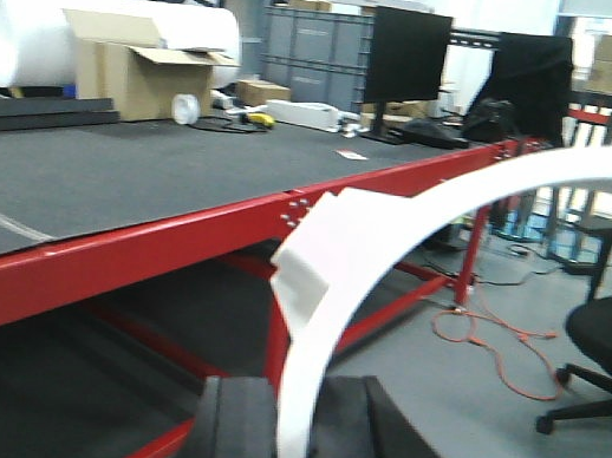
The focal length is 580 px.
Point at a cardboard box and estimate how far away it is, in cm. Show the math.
Pixel: (123, 67)
Edge pixels: (116, 106), (155, 27)
Size in the image = sqrt((155 - 116)**2 + (106 - 27)**2) = 88 px
Actual size ~ 28.5 cm
Depth = focal length * actual size / size in the image = 580 * 28.5 / 88 = 187.8 cm
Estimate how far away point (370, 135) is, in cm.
222.5
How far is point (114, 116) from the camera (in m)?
1.90
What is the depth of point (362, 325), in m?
2.20
